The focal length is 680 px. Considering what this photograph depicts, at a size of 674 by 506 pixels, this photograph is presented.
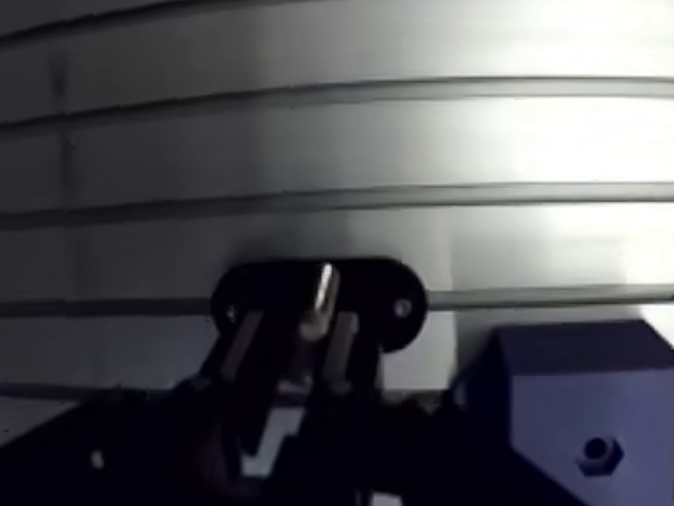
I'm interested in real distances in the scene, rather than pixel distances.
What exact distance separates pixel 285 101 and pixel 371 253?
0.087m

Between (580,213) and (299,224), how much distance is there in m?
0.138

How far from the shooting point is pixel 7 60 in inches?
13.41

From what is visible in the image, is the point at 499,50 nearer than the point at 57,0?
Yes

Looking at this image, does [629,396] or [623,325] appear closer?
[629,396]

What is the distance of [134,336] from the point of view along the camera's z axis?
360mm

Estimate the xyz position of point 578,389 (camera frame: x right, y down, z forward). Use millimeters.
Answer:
(98, 56, 258)

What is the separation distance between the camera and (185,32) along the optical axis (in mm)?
323

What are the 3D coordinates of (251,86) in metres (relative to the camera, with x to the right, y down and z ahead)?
(-0.043, -0.081, 0.324)

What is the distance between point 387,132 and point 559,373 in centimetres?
13.8

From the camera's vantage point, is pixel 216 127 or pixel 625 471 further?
pixel 216 127

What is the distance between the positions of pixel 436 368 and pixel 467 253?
6.1cm

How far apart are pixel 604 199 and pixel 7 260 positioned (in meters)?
0.332

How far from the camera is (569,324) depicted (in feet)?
1.040

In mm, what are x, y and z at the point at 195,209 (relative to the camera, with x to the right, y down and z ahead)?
(-73, -22, 343)

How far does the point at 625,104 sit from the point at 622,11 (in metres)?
0.046

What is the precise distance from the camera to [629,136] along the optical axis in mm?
301

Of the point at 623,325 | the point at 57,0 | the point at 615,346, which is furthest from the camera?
the point at 57,0

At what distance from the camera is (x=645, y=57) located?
0.954ft

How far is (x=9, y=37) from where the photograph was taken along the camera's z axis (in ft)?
1.120

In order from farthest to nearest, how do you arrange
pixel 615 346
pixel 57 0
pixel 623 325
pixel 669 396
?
pixel 57 0 → pixel 623 325 → pixel 615 346 → pixel 669 396

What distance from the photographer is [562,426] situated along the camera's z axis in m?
0.262

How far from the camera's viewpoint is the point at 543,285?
321 mm
